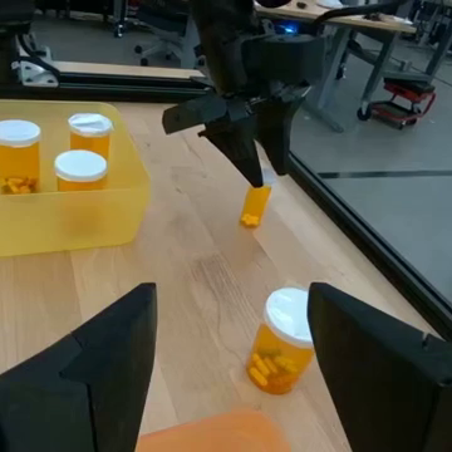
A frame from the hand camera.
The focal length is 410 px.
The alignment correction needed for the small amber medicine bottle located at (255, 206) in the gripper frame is 54 mm to the right and 72 mm down.
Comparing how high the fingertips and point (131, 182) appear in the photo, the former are lower.
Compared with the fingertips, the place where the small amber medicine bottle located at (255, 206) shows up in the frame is higher.
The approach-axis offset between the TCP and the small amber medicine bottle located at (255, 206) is 309 mm.
